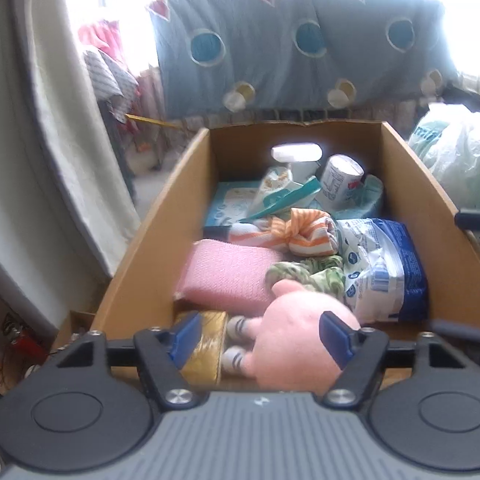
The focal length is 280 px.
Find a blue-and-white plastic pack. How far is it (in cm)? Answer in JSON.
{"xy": [386, 285], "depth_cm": 23.5}
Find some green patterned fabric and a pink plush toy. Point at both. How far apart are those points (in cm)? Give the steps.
Green patterned fabric: pixel (320, 274), depth ~ 27.1 cm
Pink plush toy: pixel (290, 357), depth ~ 17.7 cm
Difference across the image ~ 6.4 cm
Depth difference = 27.1 - 17.7 = 9.4 cm
Distance = sqrt(difference across the image**2 + depth difference**2) = sqrt(6.4**2 + 9.4**2) = 11.4 cm
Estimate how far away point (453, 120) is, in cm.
27.6
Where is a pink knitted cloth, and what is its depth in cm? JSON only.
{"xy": [222, 276], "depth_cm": 27.9}
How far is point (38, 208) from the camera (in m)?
0.507
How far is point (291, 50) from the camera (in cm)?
119.5
